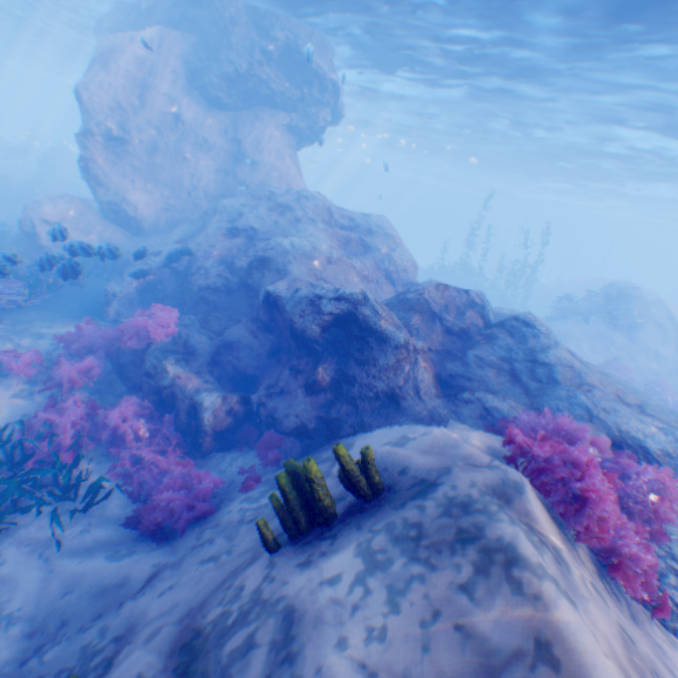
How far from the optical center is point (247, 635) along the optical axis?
11.8 feet

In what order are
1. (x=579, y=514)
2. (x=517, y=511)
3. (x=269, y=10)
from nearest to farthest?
(x=517, y=511) → (x=579, y=514) → (x=269, y=10)

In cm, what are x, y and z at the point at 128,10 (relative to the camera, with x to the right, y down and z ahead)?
(-1072, -1690, 2200)

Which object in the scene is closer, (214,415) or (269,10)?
(214,415)

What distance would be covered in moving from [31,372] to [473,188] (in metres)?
70.6

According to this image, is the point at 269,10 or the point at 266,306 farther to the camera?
the point at 269,10

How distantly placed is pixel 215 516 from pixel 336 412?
259 centimetres

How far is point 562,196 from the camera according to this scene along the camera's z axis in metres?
53.7

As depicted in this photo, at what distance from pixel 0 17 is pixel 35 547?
4128 centimetres

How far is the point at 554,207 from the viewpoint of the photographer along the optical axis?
2708 inches

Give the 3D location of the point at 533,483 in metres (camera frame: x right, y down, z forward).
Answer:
(2.44, 1.77, 5.50)

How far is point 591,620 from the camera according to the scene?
3084 mm

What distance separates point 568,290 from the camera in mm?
37303

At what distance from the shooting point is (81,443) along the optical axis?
8475 mm

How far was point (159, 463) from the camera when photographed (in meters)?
8.22

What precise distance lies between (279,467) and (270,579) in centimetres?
381

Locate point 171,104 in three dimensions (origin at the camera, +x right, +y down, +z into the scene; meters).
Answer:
(-6.89, -9.79, 17.99)

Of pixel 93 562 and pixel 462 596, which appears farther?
pixel 93 562

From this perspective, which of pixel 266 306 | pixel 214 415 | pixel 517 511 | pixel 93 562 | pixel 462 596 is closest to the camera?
pixel 462 596

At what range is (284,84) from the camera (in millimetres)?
18769

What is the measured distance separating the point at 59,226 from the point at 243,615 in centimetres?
1024

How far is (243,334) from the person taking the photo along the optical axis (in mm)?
10473

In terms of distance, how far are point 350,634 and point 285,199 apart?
47.6 ft
